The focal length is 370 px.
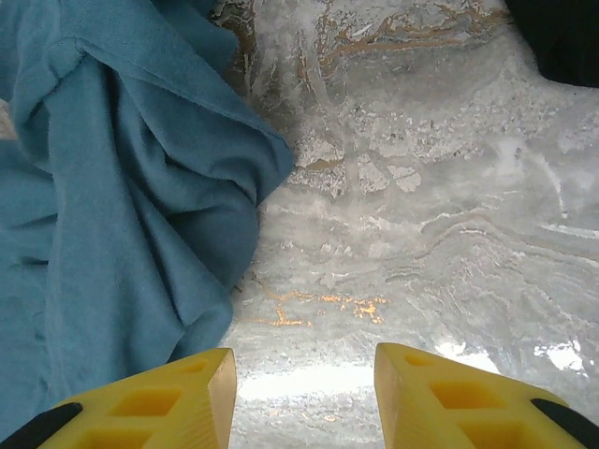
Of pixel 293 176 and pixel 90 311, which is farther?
pixel 293 176

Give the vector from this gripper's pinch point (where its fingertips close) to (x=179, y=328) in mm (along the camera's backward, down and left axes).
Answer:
(-67, 10, 55)

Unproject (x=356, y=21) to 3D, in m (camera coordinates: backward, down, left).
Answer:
(-0.179, -0.101, -0.027)

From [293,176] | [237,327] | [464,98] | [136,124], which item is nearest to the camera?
[136,124]

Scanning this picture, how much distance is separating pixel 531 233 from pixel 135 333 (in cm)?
18.3

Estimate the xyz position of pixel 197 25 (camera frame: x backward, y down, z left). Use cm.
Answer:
(-17.0, -9.4, 4.9)

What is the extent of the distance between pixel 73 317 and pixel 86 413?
11.4 cm

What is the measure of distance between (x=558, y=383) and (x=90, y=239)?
21.9 cm

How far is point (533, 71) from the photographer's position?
0.16 metres

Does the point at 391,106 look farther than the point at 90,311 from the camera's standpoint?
Yes

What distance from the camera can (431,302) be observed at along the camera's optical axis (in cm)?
18.2

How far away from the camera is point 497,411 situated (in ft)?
0.20

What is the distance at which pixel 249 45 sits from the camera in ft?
0.65

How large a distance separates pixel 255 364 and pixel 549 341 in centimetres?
15.4

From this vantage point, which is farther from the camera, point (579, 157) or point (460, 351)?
point (460, 351)

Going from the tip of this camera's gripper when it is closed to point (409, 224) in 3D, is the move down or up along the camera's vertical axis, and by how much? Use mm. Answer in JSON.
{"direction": "up", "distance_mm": 36}

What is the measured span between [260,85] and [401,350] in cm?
16.0

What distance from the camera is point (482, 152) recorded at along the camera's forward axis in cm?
16.8

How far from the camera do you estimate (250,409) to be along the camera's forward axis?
221 millimetres

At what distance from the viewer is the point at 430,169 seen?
0.18 m

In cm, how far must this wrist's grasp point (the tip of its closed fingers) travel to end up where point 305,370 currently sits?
12.4

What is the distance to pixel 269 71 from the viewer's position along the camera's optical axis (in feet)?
0.64

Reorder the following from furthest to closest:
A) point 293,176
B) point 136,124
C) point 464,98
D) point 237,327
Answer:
point 237,327, point 293,176, point 464,98, point 136,124

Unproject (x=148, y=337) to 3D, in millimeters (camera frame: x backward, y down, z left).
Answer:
(-160, 49, 67)

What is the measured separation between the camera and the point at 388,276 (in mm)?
187

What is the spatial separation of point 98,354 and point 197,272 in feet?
0.18

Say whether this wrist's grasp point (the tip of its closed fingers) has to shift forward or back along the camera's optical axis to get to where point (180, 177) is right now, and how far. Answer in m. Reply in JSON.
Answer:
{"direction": "forward", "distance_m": 0.062}
